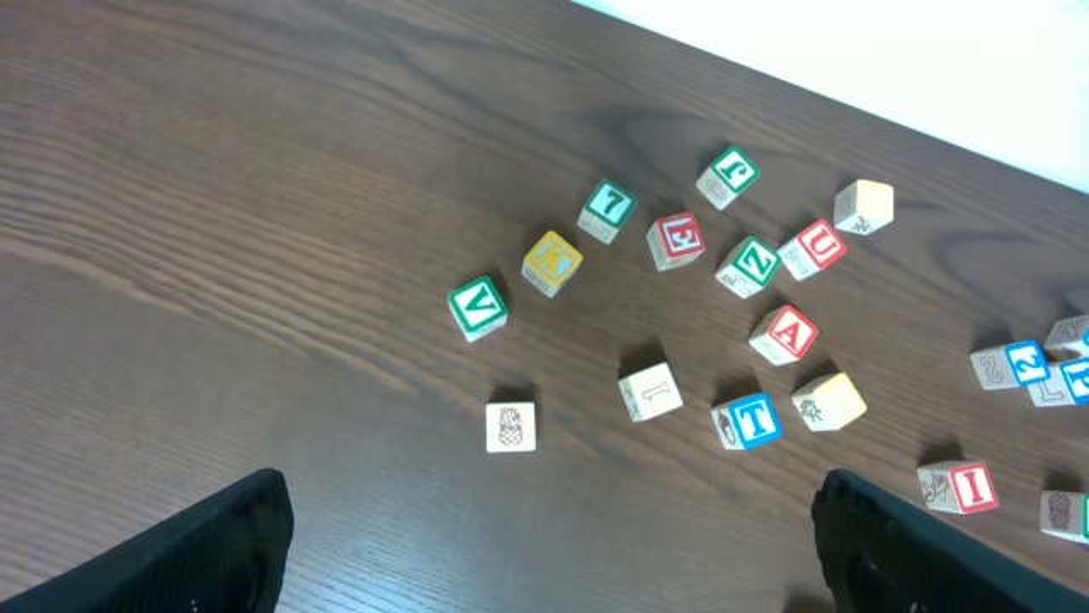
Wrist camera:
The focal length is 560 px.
the fish-picture cube at (610,205) span across - 1 inch
sensor-to-fish-picture cube at (610,205) distance - 16 inches
